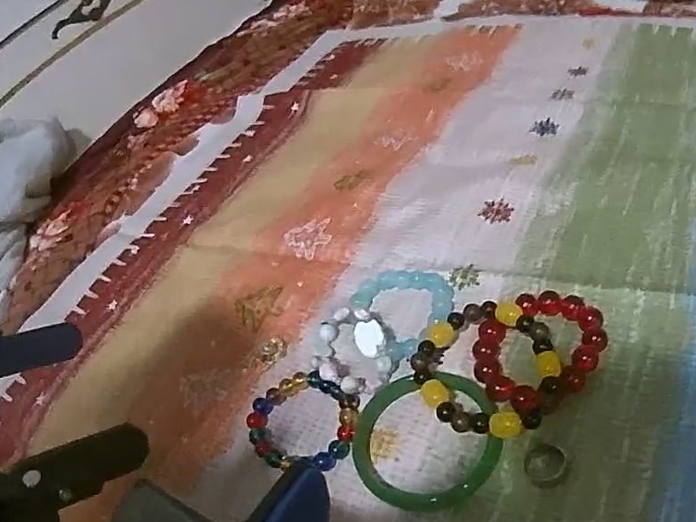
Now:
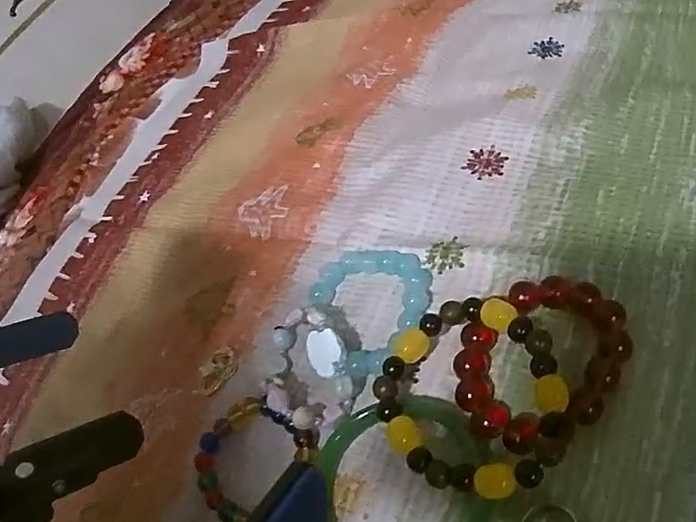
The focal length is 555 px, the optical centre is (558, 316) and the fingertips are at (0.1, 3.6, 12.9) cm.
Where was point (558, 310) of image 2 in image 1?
[552, 315]
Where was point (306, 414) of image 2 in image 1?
[352, 382]
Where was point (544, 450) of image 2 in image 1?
[543, 402]
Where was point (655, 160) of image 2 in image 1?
[627, 214]
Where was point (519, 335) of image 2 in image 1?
[524, 326]
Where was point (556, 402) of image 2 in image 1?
[552, 370]
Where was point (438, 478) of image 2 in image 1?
[460, 423]
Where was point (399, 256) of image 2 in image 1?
[426, 275]
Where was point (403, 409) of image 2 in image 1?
[434, 376]
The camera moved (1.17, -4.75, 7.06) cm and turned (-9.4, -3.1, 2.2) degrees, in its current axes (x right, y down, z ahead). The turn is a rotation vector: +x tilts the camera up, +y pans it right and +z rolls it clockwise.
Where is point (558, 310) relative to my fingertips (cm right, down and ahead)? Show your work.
In image 1: (552, 315)
Lens distortion: small
Without the rotation = (552, 315) rotated by (9.4, 3.1, -2.2) degrees = (580, 223)
Shift in y = 223 - 310 = -87 px
Pixels from centre = 223 - 316 = -93 px
Depth = (focal length * move down - pixels from centre * move ahead) / shift = (555 * (-4.75) - (-93) * 7.06) / (-87) = (-2636.25 - (-656.58)) / (-87) = -1979.67 / (-87) = 22.8 cm
Right of the camera = (x - centre x) * depth / focal length = (558 - 558) * 22.8 / 555 = 0.0 cm
Down from the camera = (y - centre y) * depth / focal length = (310 - 316) * 22.8 / 555 = -0.2 cm
Offset = (right, down, depth) - fingertips = (0.0, -0.2, 22.8) - (0.1, 3.6, 12.9) = (-0.1, -3.8, 9.9) cm
Would closing now pinch that exact spot? no
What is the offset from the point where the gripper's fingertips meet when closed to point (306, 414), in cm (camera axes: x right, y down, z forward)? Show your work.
In image 1: (352, 382)
Lens distortion: noticeable, but triangulation still works here
Without the rotation = (352, 382) rotated by (9.4, 3.1, -2.2) degrees = (388, 297)
Shift in y = 297 - 414 = -117 px
Pixels from centre = 297 - 316 = -19 px
Depth = (focal length * move down - pixels from centre * move ahead) / shift = (555 * (-4.75) - (-19) * 7.06) / (-117) = (-2636.25 - (-134.14)) / (-117) = -2502.11 / (-117) = 21.4 cm
Right of the camera: about -10.7 cm
Down from the camera: about 4.2 cm
Offset = (right, down, depth) - fingertips = (-10.7, 4.2, 21.4) - (0.1, 3.6, 12.9) = (-10.8, 0.6, 8.5) cm
Would closing now pinch that exact spot? no
